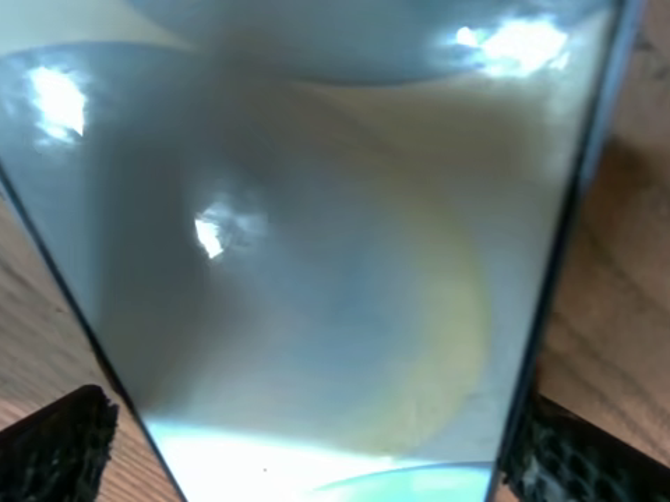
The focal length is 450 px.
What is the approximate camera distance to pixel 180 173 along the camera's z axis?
65mm

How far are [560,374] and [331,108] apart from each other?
7.1 centimetres

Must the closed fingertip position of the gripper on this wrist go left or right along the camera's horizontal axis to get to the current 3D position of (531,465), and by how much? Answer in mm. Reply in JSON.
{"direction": "right", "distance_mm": 44}

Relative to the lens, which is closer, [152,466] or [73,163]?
[73,163]

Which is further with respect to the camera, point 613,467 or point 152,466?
point 152,466

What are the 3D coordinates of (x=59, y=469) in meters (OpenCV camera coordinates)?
(-0.049, 0.038, 0.077)

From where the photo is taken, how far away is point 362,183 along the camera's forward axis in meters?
0.066

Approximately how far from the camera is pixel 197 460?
10.1cm

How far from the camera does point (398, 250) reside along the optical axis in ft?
0.235

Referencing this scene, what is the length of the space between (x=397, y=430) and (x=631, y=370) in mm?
48

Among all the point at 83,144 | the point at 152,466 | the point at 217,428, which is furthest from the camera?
the point at 152,466

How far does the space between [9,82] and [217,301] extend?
1.72 inches

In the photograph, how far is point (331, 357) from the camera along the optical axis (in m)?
0.083

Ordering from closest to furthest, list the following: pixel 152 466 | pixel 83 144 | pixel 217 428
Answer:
pixel 83 144
pixel 217 428
pixel 152 466

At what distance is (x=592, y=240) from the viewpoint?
0.241ft

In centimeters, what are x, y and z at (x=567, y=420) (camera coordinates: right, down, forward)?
(4.0, 3.0, 8.0)

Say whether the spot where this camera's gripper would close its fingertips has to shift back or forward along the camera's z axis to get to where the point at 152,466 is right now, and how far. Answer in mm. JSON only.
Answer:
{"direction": "forward", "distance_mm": 23}

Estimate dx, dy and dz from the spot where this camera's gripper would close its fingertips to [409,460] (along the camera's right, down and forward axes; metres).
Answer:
(0.021, 0.011, 0.003)

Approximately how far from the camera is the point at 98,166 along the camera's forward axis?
0.065 metres

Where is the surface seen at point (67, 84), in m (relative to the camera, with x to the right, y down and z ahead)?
(-0.036, -0.022, 0.059)

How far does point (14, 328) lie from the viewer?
3.49 inches

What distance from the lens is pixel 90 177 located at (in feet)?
0.218

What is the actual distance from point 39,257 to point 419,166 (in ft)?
0.218

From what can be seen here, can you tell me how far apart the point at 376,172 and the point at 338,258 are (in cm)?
1.5

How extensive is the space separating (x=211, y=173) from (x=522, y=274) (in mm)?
52

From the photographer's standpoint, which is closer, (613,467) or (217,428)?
(613,467)

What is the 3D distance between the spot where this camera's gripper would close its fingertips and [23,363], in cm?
6.3
